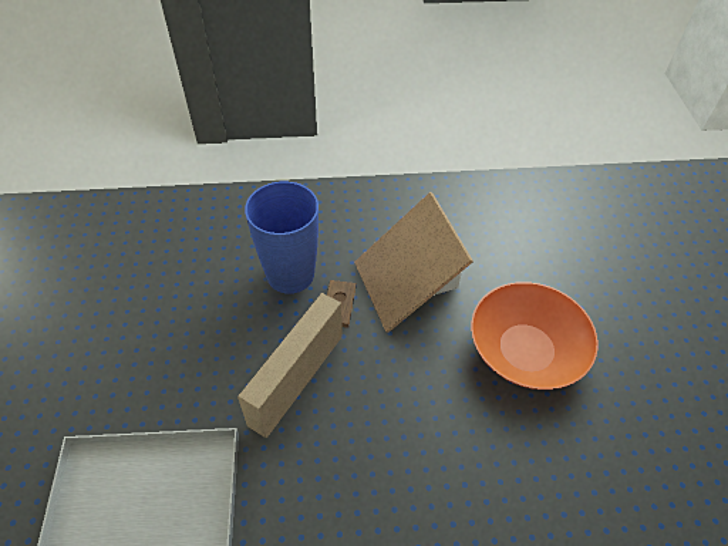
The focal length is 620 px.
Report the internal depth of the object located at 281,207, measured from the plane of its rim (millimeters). 124
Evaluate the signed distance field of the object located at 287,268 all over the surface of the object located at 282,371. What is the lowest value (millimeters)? 55
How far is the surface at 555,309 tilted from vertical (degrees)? 48
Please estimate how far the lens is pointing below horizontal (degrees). 53
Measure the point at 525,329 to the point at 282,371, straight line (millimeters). 309
